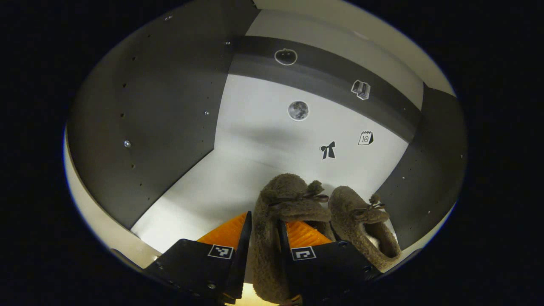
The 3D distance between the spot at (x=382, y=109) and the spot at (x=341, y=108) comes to eleven centimetres.
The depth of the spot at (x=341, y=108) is twenty-four centimetres.
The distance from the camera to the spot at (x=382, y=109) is twenty-one centimetres.
